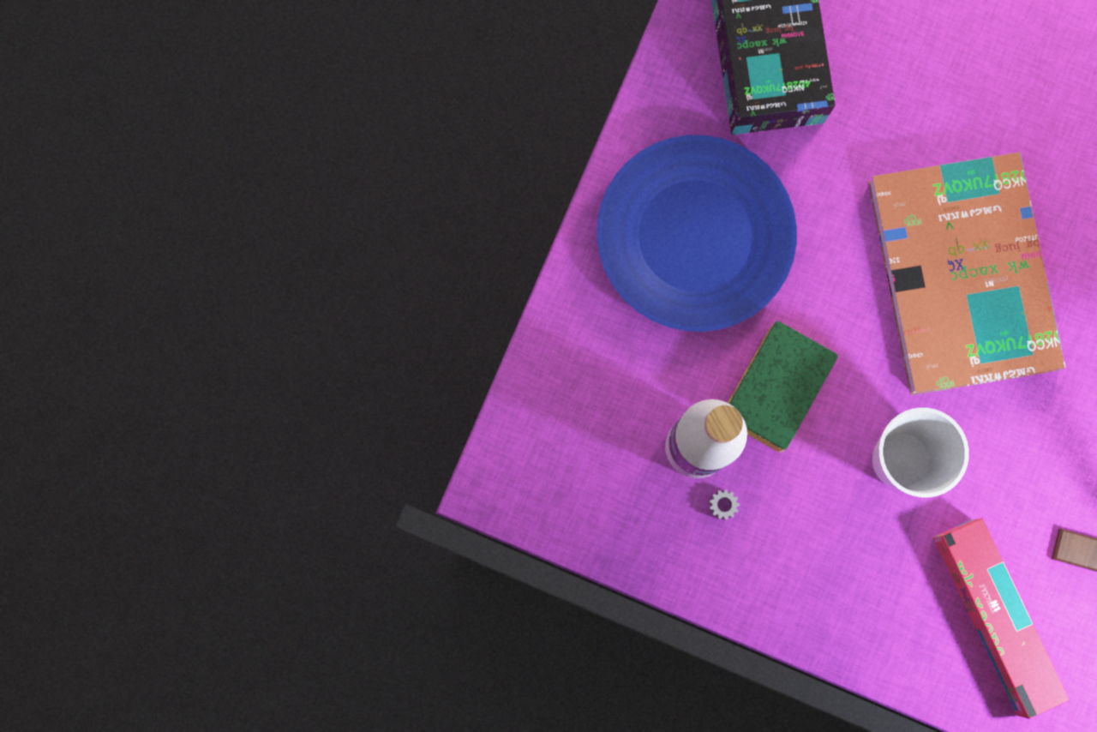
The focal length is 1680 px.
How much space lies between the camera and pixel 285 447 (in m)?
2.518

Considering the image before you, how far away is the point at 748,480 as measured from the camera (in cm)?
159.4

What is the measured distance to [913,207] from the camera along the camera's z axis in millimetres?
1609

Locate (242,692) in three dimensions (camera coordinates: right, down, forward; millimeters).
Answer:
(-452, 481, 2470)

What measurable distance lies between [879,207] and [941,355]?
153 mm

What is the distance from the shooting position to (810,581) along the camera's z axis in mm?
1582

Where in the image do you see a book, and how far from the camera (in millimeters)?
(966, 273), 1601 millimeters

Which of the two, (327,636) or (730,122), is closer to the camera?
(730,122)

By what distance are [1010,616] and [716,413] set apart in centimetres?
38.5

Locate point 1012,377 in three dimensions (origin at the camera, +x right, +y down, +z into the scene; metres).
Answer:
(0.446, 0.011, 1.608)

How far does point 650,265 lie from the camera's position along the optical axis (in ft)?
5.301

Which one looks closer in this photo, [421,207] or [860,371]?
[860,371]

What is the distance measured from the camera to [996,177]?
1613mm

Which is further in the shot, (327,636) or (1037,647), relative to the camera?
(327,636)

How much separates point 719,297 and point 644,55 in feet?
0.831

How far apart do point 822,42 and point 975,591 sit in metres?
0.533

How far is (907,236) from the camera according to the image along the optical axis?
5.265 feet

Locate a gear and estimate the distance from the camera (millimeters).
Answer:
(730, 500), 1577 millimeters

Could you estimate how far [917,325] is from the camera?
1.594 m
